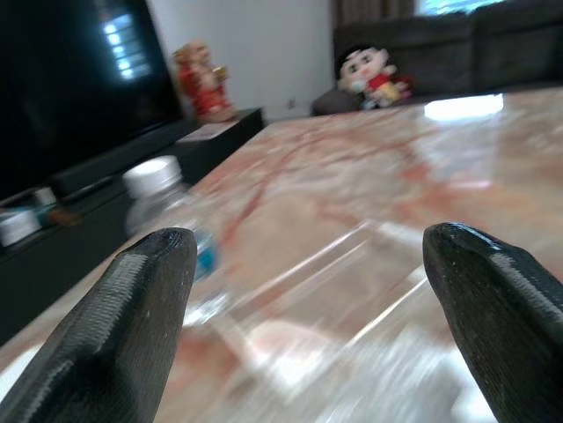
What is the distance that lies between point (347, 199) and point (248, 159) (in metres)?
0.295

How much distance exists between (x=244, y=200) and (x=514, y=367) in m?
0.466

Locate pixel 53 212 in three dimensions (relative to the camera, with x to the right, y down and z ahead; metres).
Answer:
(-0.639, 0.007, 0.980)

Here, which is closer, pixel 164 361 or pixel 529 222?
pixel 164 361

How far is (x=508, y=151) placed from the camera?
1.624 ft

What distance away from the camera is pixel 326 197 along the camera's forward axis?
472 millimetres

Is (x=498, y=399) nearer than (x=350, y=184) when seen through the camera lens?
Yes

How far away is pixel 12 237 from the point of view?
2.948 ft

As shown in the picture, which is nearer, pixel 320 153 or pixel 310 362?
pixel 310 362

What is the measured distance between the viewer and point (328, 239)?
38.0 cm

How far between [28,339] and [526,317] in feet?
1.311

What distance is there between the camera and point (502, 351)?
0.068 meters

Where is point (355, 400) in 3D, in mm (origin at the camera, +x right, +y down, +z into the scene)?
(45, 115, 212)

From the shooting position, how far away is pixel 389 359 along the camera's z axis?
0.764ft

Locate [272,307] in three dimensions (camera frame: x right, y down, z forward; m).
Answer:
(-0.009, 0.083, 0.301)

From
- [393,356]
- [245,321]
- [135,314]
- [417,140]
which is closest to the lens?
[135,314]

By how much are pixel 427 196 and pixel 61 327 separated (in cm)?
42.0

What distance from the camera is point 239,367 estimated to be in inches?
9.96

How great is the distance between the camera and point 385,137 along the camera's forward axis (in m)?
0.655

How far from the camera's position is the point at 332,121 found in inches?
32.75

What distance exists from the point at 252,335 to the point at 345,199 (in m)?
0.235

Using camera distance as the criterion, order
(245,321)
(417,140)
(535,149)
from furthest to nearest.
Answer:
(417,140)
(535,149)
(245,321)

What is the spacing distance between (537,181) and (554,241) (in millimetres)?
130
